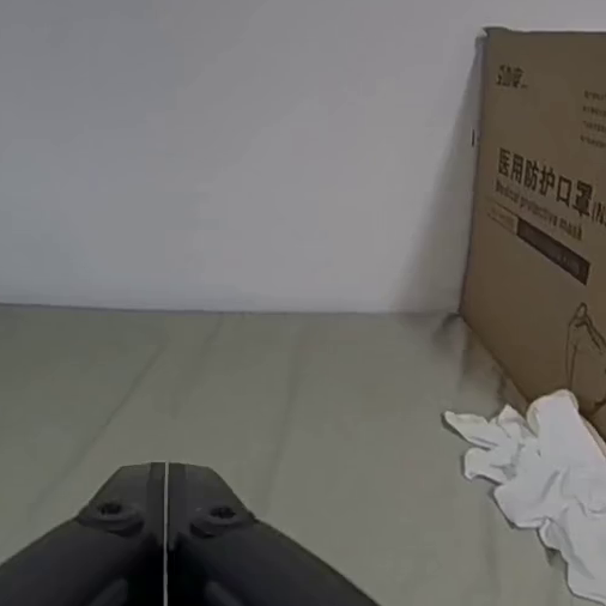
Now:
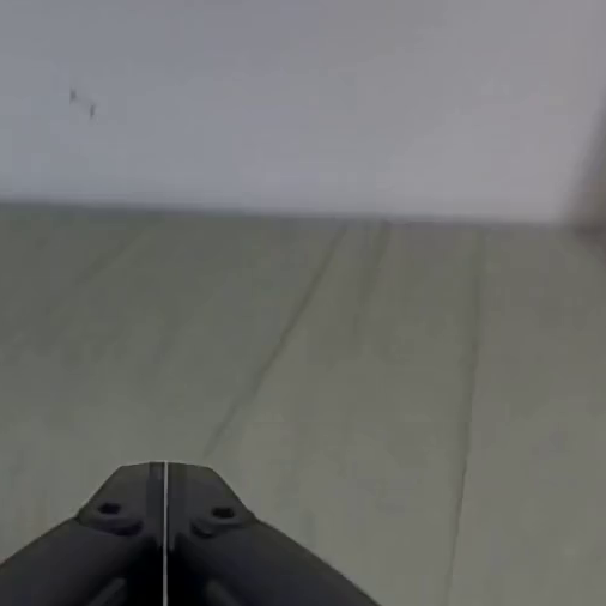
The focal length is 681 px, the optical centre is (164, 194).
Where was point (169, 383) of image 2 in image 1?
[0, 460]
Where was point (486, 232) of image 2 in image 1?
[317, 321]
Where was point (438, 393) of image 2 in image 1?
[244, 468]
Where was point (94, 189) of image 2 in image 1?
out of view
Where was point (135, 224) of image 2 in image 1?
out of view
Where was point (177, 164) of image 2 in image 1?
[29, 261]
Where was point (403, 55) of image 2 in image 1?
[236, 160]
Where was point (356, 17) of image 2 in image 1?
[192, 126]
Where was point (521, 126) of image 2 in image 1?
[350, 222]
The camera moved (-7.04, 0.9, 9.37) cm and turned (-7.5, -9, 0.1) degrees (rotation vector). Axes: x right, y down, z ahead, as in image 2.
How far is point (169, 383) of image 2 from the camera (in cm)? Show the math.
Match in image 1: (0, 460)
Lens distortion: too large to triangulate
Depth ≈ 66.2 cm
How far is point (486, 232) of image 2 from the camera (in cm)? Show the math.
Match in image 1: (317, 321)
Lens distortion: too large to triangulate
Depth ≈ 97.3 cm
